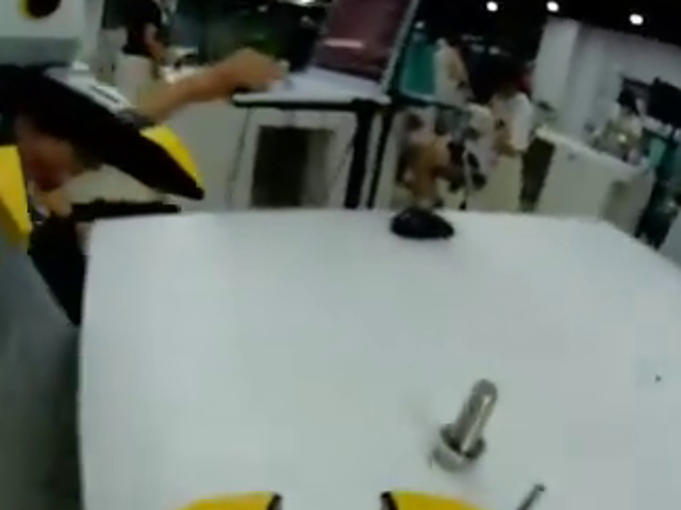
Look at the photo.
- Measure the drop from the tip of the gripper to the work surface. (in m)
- I'd estimate 0.126 m.
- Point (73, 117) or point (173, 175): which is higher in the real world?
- It's point (73, 117).
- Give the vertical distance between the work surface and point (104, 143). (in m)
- Its height is 0.187 m.
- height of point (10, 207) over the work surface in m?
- Its height is 0.183 m.
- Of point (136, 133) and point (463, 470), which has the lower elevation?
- It's point (463, 470).
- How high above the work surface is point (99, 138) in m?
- It's 0.190 m up.
